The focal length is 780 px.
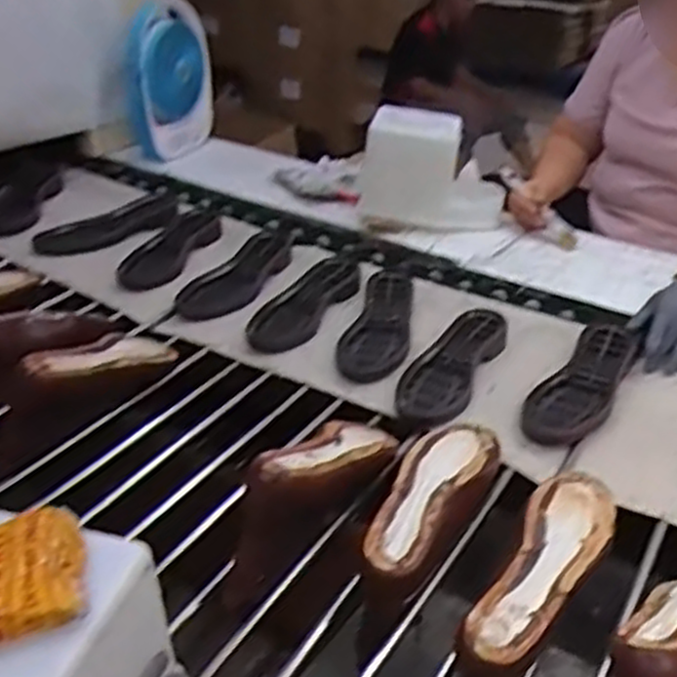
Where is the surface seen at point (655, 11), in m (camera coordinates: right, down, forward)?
(0.554, -0.572, 1.367)

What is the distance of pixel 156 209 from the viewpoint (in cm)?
154.5

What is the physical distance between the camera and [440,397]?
1.010 m

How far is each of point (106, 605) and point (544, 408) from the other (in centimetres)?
65.4

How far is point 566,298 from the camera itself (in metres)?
1.220

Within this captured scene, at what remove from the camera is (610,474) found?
88.4 cm

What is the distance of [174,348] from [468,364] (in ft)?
1.327

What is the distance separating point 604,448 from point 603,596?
0.173m

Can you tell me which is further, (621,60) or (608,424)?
(621,60)

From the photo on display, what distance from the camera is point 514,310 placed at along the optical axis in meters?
1.218

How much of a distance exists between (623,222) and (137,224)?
0.901 m

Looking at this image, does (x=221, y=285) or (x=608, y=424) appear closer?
(x=608, y=424)

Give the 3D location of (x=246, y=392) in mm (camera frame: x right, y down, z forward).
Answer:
(-123, 73, 1049)

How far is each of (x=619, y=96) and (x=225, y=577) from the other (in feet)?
3.802

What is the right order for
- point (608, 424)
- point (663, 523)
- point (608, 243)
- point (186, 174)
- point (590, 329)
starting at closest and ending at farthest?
point (663, 523)
point (608, 424)
point (590, 329)
point (608, 243)
point (186, 174)

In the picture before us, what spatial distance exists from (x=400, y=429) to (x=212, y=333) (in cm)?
34.2

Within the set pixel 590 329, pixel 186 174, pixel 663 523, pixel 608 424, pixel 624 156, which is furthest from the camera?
pixel 186 174

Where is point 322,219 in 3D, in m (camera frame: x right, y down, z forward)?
(-0.031, -0.233, 1.535)

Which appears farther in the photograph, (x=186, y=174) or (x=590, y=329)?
(x=186, y=174)

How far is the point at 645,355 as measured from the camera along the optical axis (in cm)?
106.9

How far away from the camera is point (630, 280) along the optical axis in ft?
4.129

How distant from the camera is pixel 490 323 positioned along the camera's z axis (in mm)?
1117

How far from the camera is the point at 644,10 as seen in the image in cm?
135.9
